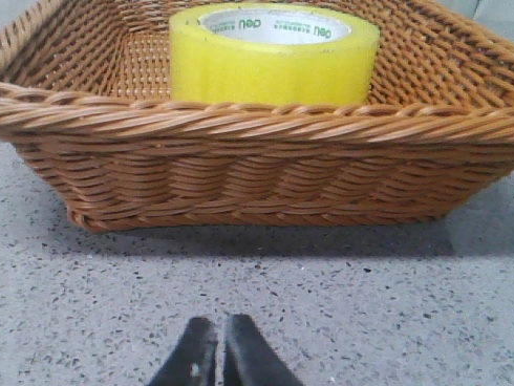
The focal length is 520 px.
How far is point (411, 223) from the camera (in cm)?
24.3
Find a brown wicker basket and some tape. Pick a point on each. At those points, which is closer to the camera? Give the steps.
Brown wicker basket: pixel (244, 162), depth ≈ 18.9 cm
Tape: pixel (252, 52), depth ≈ 23.7 cm
Compare the depths: 18.9 < 23.7
Closer to the camera: brown wicker basket
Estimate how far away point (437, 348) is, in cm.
18.1
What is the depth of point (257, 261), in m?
0.22
